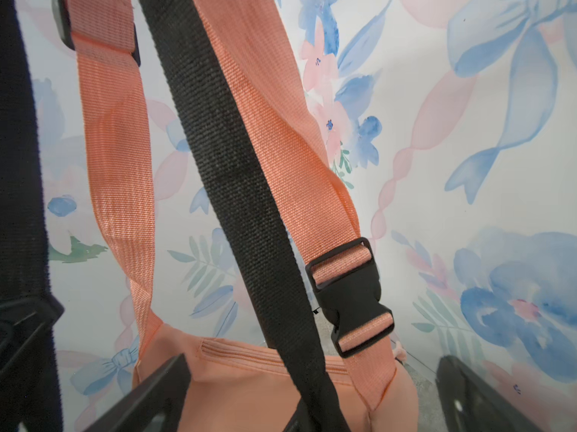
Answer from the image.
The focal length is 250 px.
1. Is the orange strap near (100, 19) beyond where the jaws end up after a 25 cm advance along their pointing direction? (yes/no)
no
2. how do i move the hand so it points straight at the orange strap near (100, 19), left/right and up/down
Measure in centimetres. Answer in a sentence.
Adjust 12 cm to the left and 12 cm up.
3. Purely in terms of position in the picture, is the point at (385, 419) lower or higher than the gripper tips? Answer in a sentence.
The point at (385, 419) is lower in the picture.
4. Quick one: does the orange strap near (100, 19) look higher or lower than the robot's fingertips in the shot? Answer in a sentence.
The orange strap near (100, 19) is higher in the shot.
